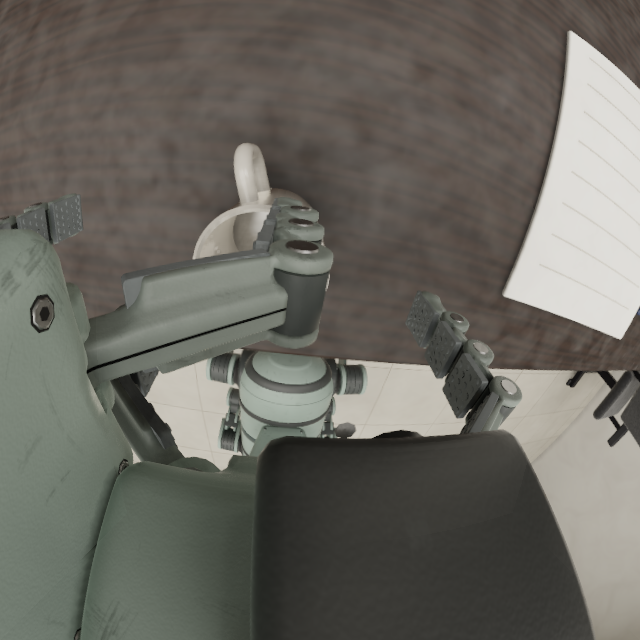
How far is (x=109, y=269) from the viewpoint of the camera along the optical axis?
0.787 feet

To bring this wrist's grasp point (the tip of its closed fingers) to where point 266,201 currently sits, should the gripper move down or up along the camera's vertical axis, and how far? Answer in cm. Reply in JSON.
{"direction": "up", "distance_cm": 5.2}

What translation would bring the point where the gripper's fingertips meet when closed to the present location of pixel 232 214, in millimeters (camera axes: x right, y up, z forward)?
(-41, 42, -9)

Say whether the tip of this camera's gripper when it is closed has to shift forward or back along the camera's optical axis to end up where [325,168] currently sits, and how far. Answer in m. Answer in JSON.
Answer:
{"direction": "forward", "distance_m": 0.059}

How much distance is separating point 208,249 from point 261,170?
0.07m

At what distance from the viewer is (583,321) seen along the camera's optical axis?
27.1 centimetres

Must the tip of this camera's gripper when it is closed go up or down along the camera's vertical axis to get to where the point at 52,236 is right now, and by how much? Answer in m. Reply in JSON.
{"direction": "up", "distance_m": 0.030}

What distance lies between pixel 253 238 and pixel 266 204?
9.7cm

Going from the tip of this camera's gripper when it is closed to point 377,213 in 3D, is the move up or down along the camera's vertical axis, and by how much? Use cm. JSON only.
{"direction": "up", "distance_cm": 7.8}

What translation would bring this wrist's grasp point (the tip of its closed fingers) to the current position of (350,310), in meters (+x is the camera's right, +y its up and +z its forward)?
(0.036, -0.005, 0.137)

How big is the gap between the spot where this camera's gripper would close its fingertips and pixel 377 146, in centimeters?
14.6

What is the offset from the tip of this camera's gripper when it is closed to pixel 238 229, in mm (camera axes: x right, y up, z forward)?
(-64, 63, 78)

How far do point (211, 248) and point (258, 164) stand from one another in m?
0.07

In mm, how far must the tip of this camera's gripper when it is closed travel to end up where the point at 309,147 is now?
132

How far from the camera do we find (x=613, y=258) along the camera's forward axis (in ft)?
0.72

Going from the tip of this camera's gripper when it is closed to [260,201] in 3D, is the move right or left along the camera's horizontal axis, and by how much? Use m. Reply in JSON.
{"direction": "left", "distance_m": 0.028}

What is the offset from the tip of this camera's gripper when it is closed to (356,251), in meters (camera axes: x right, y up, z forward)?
(0.038, 0.048, 0.102)

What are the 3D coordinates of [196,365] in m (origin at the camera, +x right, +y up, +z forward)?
(-0.628, -0.231, 1.345)

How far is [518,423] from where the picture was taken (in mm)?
1954

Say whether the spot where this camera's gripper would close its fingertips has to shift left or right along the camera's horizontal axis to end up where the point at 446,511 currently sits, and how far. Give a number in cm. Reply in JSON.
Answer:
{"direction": "right", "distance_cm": 1.6}
